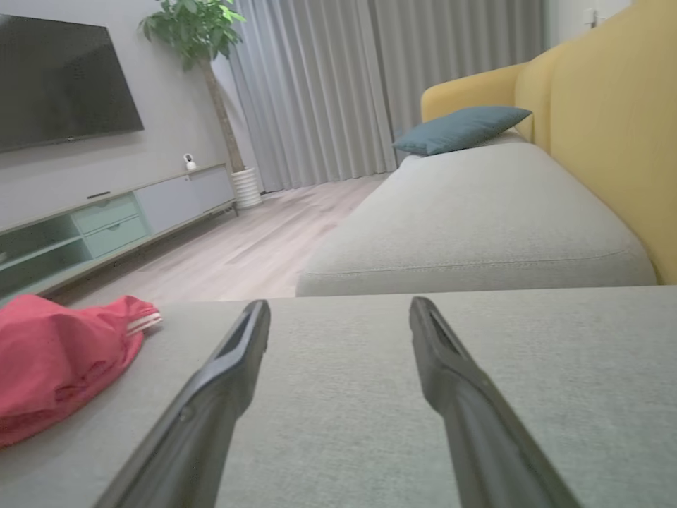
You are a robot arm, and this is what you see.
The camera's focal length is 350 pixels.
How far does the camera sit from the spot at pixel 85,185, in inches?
Approx. 94.6 inches.

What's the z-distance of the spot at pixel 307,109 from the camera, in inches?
Approx. 152.0 inches.

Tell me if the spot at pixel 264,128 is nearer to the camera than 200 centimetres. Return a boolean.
False

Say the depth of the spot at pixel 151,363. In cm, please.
Approx. 35.8 centimetres.

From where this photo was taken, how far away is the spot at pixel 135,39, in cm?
Approx. 285.1 centimetres.

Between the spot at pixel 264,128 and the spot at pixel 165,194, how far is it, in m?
Approx. 1.890 metres.

